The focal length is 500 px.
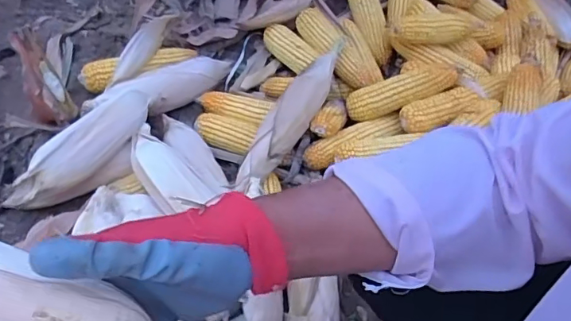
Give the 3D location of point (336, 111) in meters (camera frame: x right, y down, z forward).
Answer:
(0.088, -0.084, 0.867)

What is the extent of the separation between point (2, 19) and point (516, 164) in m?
1.120

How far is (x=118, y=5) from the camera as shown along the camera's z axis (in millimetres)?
1111

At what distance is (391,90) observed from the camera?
2.862 feet

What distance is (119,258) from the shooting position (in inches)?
9.76

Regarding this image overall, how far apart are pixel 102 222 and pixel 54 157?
0.411ft

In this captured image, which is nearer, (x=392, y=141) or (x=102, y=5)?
(x=392, y=141)

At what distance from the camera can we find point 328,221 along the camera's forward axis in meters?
0.326

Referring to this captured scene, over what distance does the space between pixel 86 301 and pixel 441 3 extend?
1.010 metres

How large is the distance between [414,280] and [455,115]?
545mm

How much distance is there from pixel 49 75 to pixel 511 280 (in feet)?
2.265

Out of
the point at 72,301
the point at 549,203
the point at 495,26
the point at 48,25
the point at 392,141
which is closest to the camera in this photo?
the point at 72,301

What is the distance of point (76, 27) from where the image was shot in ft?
3.584

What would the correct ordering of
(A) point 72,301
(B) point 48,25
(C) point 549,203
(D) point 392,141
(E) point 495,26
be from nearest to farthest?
(A) point 72,301, (C) point 549,203, (D) point 392,141, (E) point 495,26, (B) point 48,25

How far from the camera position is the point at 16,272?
24.6 cm

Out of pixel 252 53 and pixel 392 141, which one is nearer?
pixel 392 141

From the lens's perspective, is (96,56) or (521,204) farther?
(96,56)

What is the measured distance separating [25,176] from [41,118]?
16.1 cm

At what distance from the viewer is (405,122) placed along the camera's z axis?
0.851 metres

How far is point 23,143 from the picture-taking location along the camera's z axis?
0.917m

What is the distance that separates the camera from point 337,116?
862mm

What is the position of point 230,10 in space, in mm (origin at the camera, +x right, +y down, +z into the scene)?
(-121, -327, 1100)

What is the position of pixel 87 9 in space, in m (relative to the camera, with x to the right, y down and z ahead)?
(-0.447, -0.342, 1.136)
